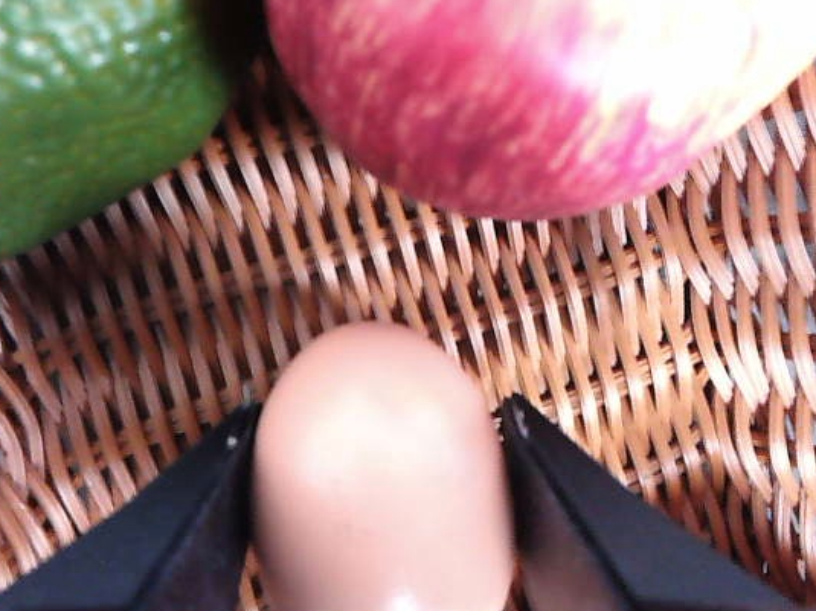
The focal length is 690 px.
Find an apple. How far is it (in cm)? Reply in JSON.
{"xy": [566, 43], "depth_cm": 6.2}
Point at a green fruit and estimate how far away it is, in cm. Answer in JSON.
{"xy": [34, 73], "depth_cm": 7.9}
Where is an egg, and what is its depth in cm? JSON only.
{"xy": [383, 470], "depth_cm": 9.9}
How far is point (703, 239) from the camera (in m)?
0.129
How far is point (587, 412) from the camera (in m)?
0.139
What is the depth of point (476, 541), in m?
0.102
